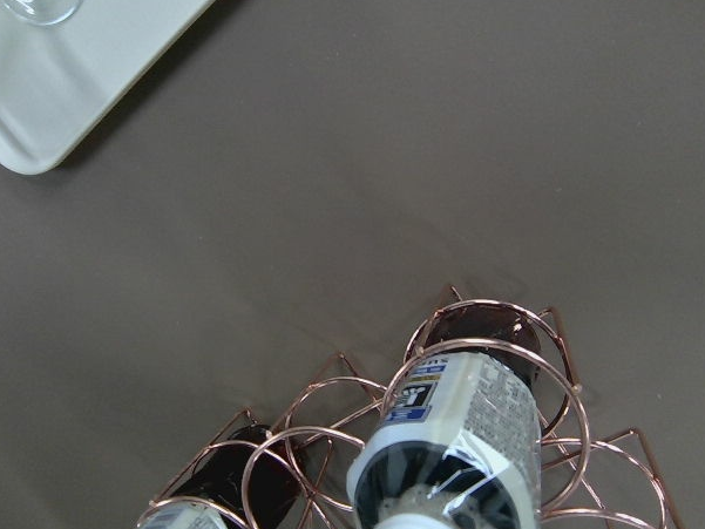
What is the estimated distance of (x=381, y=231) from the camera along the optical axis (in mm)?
341

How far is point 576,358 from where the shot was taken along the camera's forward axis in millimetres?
338

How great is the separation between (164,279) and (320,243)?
117 mm

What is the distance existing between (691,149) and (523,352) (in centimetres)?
16.0

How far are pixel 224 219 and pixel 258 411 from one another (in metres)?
0.141

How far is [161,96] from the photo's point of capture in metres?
0.346

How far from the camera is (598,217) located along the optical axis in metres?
0.315

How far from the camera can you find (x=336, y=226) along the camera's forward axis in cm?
34.6

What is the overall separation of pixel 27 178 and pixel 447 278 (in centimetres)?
30.0

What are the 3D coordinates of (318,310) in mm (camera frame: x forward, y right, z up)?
(363, -23, -31)

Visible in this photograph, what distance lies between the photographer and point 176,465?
1.374 feet

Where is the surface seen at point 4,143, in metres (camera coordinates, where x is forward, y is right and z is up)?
(0.371, -0.240, 0.083)

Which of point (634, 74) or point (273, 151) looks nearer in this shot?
point (634, 74)

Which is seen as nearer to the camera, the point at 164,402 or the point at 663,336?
the point at 663,336

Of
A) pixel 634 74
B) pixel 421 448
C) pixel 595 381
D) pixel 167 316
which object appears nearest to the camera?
pixel 421 448

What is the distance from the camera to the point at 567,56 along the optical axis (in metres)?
0.297

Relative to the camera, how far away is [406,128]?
1.058ft

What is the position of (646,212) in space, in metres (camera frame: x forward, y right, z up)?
(0.309, 0.167, 0.029)

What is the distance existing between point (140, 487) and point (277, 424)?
0.453ft

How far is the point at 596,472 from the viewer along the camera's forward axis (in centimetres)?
35.5

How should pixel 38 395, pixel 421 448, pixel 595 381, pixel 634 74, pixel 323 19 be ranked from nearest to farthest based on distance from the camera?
pixel 421 448
pixel 634 74
pixel 323 19
pixel 595 381
pixel 38 395

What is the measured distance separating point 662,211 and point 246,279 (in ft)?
0.843

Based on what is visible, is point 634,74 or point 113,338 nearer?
point 634,74
